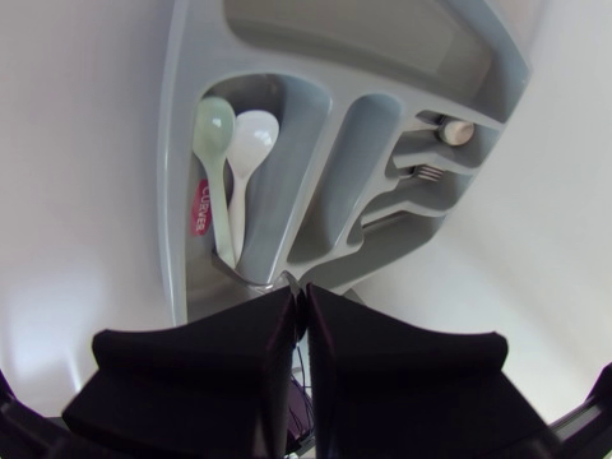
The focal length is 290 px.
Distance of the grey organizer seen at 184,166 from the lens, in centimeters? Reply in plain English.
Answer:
The depth is 10.1 centimetres.
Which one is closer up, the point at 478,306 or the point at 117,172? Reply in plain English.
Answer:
The point at 117,172 is nearer the lens.
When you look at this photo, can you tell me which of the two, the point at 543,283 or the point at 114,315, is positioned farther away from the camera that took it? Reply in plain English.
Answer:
The point at 543,283 lies farther out.
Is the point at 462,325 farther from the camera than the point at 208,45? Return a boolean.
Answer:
true
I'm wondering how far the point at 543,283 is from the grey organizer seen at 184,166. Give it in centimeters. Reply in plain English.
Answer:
Somewhere around 62.8 centimetres.
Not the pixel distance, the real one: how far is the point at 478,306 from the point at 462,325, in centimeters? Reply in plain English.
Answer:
Best guess: 7.3 centimetres.
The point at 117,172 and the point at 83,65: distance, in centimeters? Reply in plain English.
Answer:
I'd say 5.5 centimetres.
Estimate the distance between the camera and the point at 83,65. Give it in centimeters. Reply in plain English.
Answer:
It's about 7.1 centimetres away.
